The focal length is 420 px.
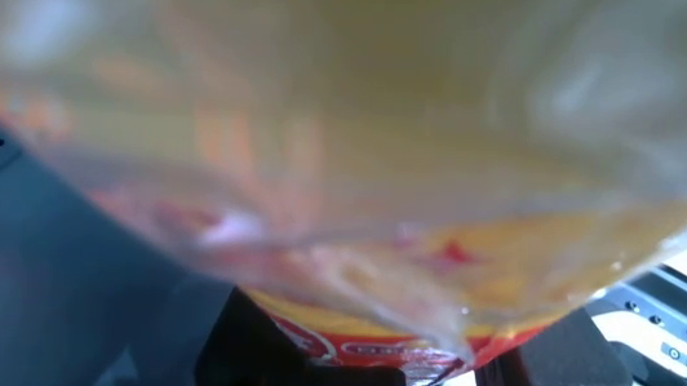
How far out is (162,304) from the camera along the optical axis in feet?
0.858

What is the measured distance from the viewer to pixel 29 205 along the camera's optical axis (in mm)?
288

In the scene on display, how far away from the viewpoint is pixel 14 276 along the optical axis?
10.44 inches

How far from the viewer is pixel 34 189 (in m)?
0.293

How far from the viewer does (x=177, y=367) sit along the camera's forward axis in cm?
24.5

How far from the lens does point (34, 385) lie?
23.8 cm

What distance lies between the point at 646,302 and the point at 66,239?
45.7 centimetres

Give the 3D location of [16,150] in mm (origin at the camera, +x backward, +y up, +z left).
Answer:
(-300, 30, 228)

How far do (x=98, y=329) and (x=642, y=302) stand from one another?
42.1 cm

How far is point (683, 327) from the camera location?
35.3 centimetres

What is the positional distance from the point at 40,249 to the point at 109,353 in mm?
85

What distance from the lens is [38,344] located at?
248mm

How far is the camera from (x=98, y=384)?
0.785 ft

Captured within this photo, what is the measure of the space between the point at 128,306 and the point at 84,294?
0.028 metres

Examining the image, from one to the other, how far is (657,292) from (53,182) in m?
0.490

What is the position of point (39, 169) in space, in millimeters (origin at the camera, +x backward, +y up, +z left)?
(-300, 16, 212)

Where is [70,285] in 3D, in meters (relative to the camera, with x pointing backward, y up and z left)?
(-0.264, -0.057, 0.167)
